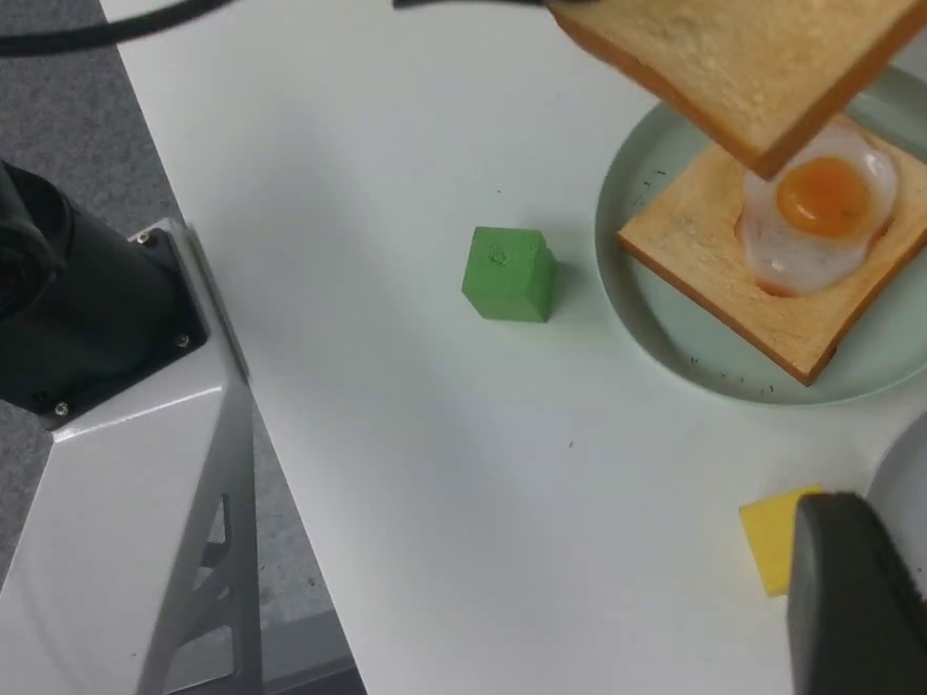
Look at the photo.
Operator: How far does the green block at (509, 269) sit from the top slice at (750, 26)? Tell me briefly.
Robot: Straight line: 0.170 m.
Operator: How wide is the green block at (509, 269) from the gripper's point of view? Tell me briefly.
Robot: Roughly 0.044 m.
